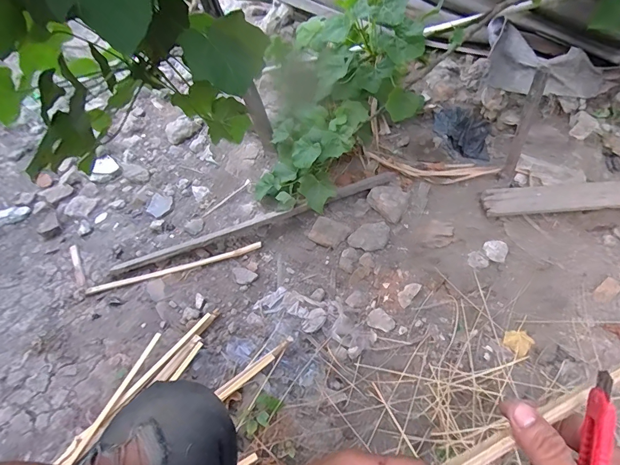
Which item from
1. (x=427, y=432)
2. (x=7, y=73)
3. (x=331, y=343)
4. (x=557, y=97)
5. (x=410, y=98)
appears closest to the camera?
(x=7, y=73)

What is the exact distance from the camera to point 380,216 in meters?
1.099

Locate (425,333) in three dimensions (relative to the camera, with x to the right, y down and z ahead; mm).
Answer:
(282, 246, 915)

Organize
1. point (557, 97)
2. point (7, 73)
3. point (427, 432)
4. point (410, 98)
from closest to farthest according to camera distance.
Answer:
point (7, 73) → point (427, 432) → point (410, 98) → point (557, 97)

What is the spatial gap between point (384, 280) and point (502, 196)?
1.383ft

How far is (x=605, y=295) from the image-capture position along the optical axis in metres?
0.874

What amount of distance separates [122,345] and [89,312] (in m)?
0.152

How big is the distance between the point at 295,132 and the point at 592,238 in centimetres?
85.8

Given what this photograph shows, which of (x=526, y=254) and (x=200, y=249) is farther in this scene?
(x=200, y=249)

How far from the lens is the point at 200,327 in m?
0.978

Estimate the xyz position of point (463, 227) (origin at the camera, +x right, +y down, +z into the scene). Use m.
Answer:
(0.430, -0.014, 1.046)

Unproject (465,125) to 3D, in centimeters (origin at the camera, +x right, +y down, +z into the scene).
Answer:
(51.0, -35.2, 122.2)

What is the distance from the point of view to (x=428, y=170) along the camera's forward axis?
1.202 meters

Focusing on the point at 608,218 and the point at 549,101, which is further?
the point at 549,101

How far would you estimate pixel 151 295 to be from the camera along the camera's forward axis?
1.061m

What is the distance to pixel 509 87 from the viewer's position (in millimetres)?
1193

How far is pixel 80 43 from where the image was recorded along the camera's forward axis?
629 mm

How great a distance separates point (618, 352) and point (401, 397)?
0.488 meters

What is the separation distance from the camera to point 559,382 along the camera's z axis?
791mm

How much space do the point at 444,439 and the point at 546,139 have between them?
924mm

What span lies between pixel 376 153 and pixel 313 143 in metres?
0.290

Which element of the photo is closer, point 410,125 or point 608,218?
point 608,218

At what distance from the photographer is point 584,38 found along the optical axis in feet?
3.689
